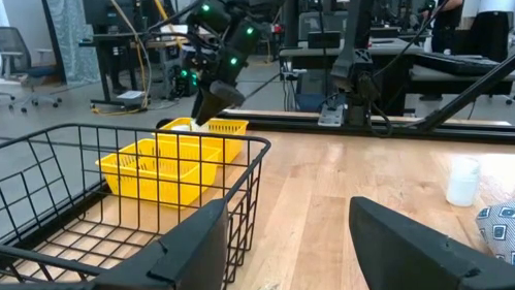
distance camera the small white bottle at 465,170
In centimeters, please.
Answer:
44.5 cm
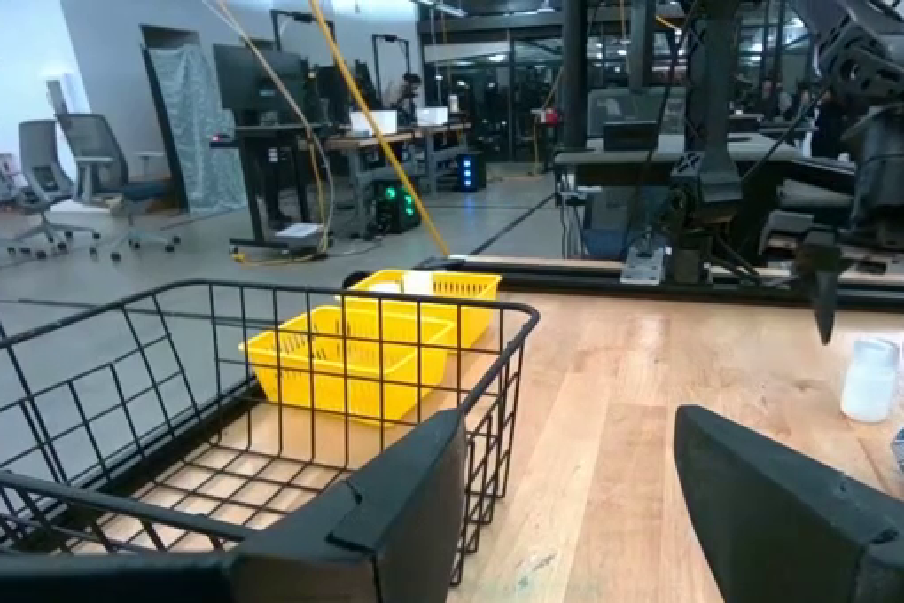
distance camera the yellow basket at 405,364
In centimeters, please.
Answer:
46.9 cm
